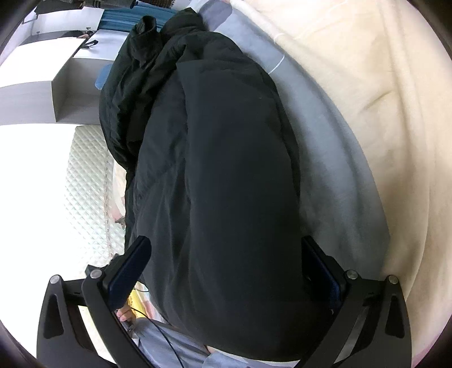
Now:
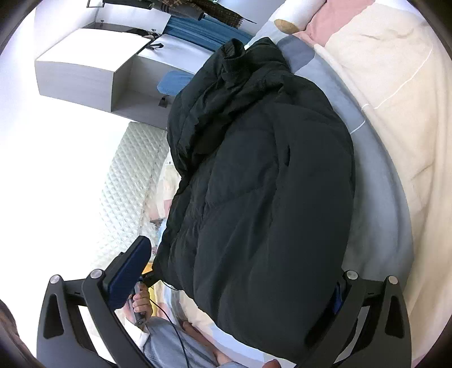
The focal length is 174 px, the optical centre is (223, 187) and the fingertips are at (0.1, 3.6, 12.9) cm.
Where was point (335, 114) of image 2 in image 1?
[245, 58]
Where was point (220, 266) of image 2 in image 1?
[154, 265]
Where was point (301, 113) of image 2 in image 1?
[200, 66]
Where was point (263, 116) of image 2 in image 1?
[177, 84]
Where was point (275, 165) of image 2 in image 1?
[184, 135]
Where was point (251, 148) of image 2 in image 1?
[164, 123]
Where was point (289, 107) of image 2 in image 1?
[188, 63]
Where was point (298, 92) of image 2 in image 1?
[203, 47]
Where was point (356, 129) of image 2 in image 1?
[275, 68]
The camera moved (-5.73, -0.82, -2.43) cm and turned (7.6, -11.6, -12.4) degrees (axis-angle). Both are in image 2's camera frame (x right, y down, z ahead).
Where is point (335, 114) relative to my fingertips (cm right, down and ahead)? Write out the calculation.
Same point in image 1: (245, 58)
Lens distortion: too large to triangulate
Depth by eye ≈ 14.3 cm
Right of the camera ≈ 11.7 cm
Down from the camera ≈ -7.6 cm
Offset = (right, down, depth) - fingertips = (11.7, -7.6, 14.3) - (0.1, 3.6, 12.9) = (11.6, -11.2, 1.4) cm
Between the fingers? no
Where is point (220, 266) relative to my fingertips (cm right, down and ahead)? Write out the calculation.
Same point in image 1: (154, 265)
Lens distortion: too large to triangulate
Depth by eye ≈ 19.2 cm
Right of the camera ≈ -0.4 cm
Down from the camera ≈ 9.5 cm
Offset = (right, down, depth) - fingertips = (-0.4, 9.5, 19.2) - (0.1, 3.6, 12.9) = (-0.5, 5.9, 6.3) cm
Between the fingers? no
